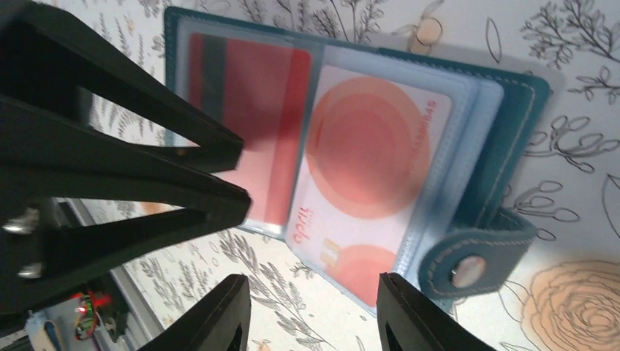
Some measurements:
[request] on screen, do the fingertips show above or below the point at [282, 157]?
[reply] Below
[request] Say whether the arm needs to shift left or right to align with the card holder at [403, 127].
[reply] Right
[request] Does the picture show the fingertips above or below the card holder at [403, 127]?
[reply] Below
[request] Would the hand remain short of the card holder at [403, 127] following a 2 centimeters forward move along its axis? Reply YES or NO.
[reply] YES
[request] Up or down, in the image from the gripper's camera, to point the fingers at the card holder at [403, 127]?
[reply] Up
